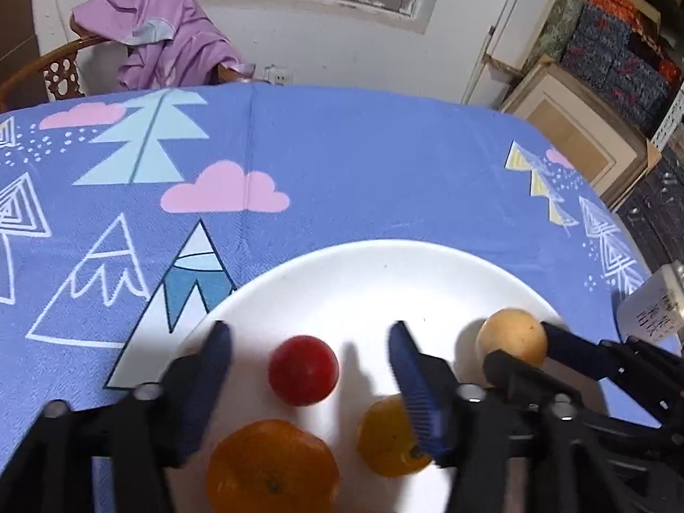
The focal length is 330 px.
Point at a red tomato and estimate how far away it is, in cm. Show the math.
Location: (302, 370)
Edge pixels: (267, 371), (339, 371)
Apparent size = 339 - 267 = 72 px
True size: about 2.8 cm
Distance = focal length * true size / apparent size = 330 * 2.8 / 72 = 12.8 cm
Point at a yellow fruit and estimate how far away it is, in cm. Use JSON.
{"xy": [386, 436], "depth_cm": 10.6}
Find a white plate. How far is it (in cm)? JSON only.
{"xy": [368, 279], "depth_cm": 16.4}
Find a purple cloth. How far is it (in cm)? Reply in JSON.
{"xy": [153, 36], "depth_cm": 59.2}
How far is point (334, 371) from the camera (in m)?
0.127
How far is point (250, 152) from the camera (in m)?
0.243
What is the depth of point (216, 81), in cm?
57.3
